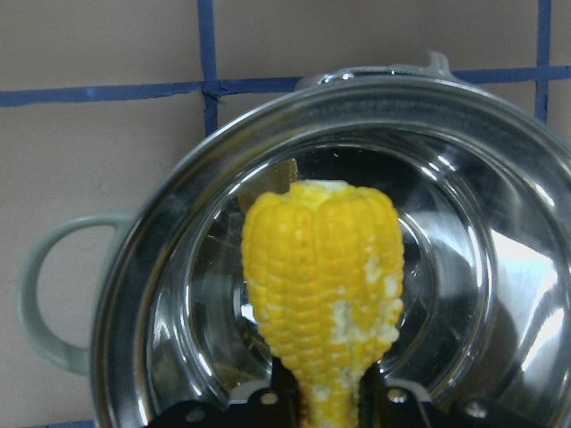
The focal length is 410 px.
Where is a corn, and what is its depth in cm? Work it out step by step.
Position in the image: (322, 242)
Endpoints: (252, 304), (401, 304)
Size in the image = 401 - 252 = 149 px
Actual size: about 4.5 cm
Distance = focal length * actual size / size in the image = 410 * 4.5 / 149 = 12.4 cm
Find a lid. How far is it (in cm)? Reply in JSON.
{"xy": [439, 165], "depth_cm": 23.7}
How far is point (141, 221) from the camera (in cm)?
16.1
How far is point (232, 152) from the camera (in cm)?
16.3
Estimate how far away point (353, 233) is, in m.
0.117
